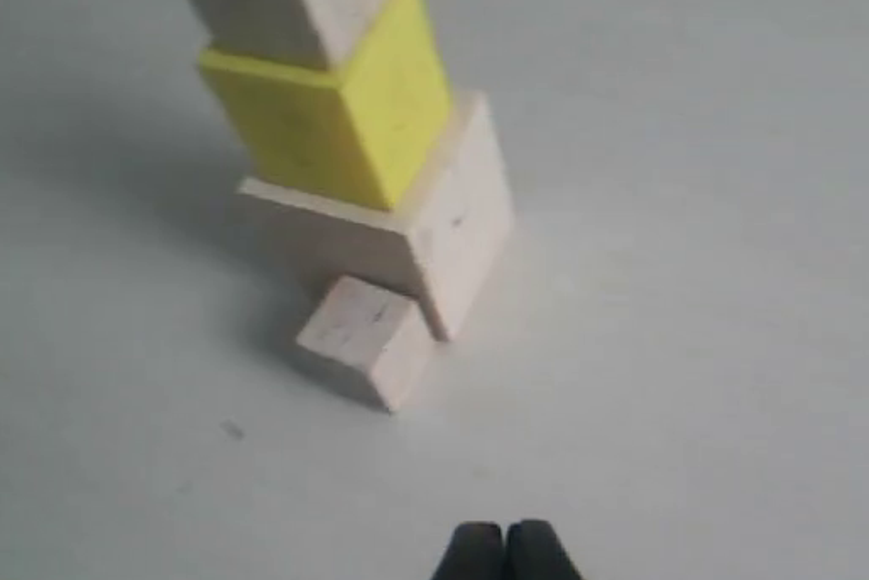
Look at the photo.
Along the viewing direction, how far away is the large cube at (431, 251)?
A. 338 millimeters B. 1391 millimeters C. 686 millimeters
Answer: A
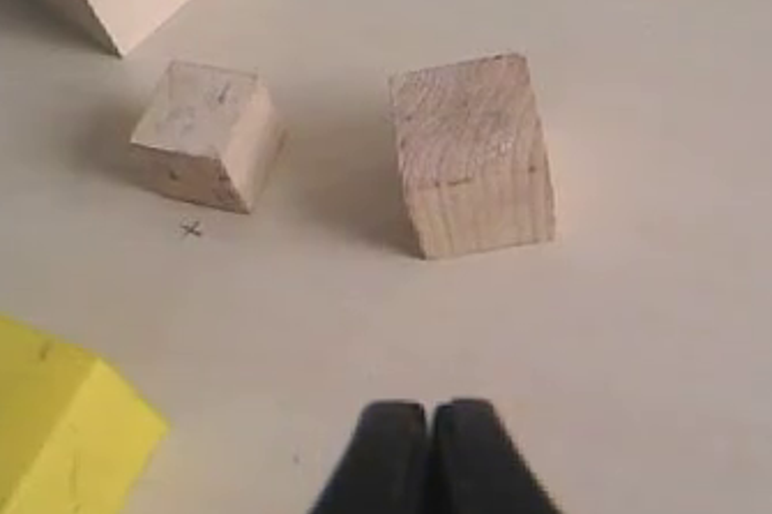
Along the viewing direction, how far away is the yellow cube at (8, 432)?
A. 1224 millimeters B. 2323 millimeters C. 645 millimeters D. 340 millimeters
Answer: D
